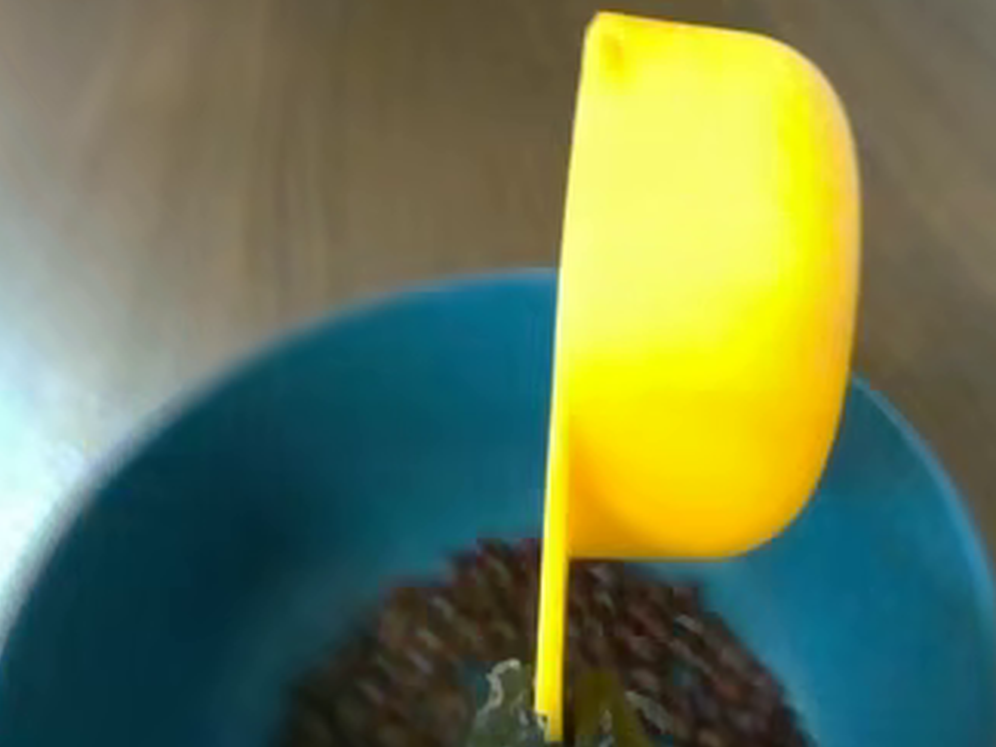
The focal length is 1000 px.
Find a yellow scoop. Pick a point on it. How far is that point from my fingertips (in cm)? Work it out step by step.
Where the fingertips would meet: at (564, 717), depth ≈ 9.5 cm
Yellow scoop: at (714, 204), depth ≈ 10.1 cm
Ahead = object depth - fingertip depth = 10.1 - 9.5 = 0.6 cm
Right of the fingertips ≈ 1.5 cm
Down from the fingertips ≈ -5.0 cm
Straight-line distance = √(ahead² + right² + down²) = √(0.6² + 1.5² + (-5.0)²) = 5.3 cm
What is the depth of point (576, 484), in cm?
10.2
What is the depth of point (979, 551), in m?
0.17
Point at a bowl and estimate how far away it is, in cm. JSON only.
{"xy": [351, 459], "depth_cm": 24.0}
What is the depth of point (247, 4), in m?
0.63
